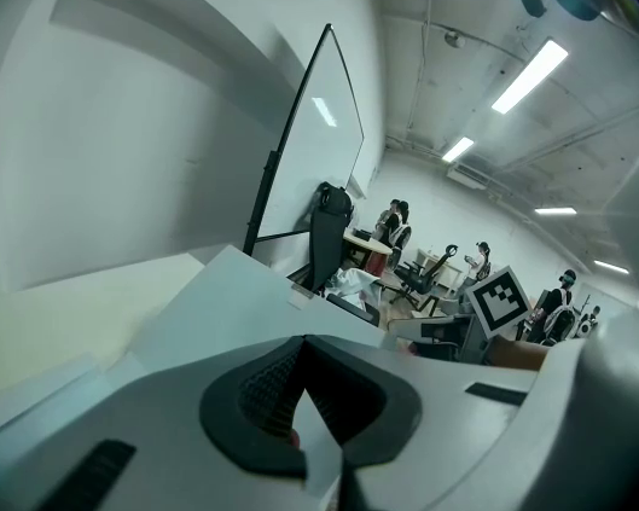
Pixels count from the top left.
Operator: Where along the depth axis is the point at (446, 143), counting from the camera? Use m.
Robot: 3.331 meters
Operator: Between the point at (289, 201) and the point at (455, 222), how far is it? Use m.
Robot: 5.186 meters
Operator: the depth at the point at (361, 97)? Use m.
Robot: 1.484 meters
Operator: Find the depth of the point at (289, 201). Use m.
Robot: 0.759 meters
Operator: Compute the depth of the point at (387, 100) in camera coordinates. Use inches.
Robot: 102.3 inches
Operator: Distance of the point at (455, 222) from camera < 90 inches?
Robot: No
